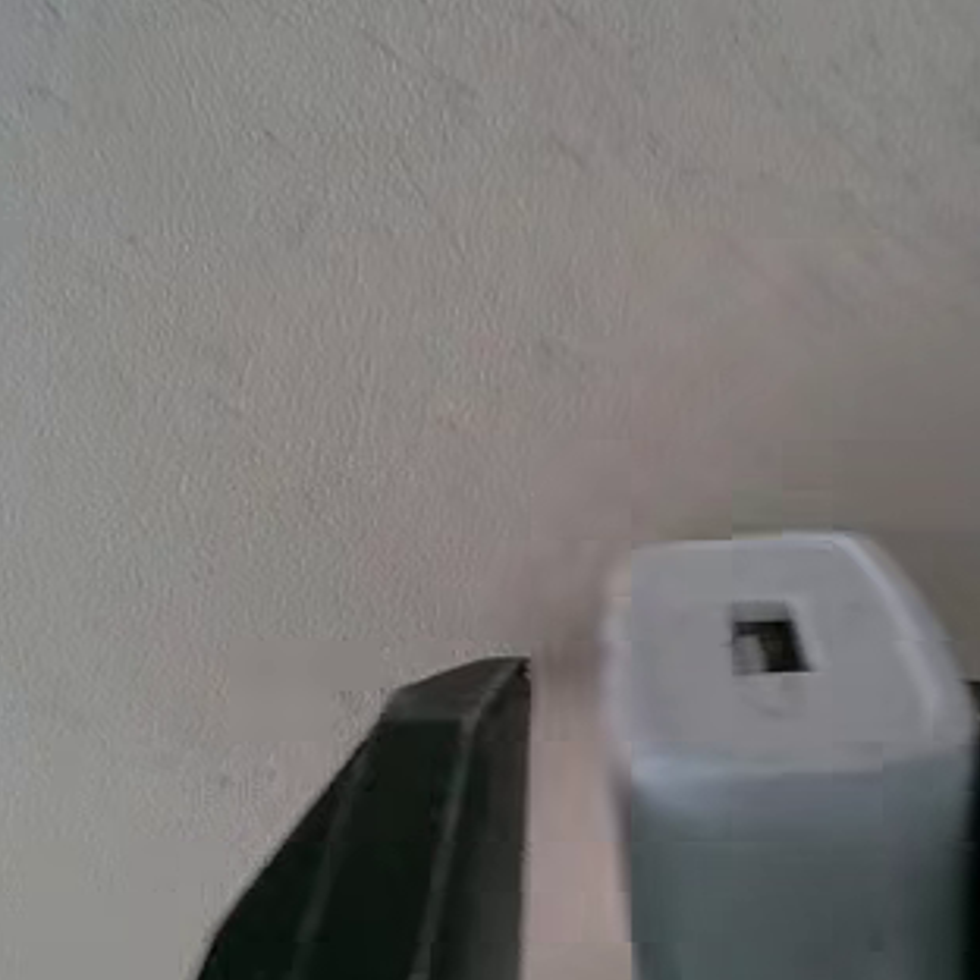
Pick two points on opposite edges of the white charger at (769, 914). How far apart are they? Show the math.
Physical size ≈ 2.1 cm
Opposite edges: (626, 914), (962, 914)
Size in pixels = 962 − 626 = 336 px
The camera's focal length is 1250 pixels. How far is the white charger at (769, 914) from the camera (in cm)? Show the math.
Distance = focal length × physical size ÷ size in pixels = 1250 × 2.1 ÷ 336 = 7.8 cm
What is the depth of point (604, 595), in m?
0.110
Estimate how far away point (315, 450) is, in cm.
10.4
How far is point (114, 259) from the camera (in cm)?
9.8
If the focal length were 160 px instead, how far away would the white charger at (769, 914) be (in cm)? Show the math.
Distance = focal length × physical size ÷ size in pixels = 160 × 2.1 ÷ 336 = 1.0 cm
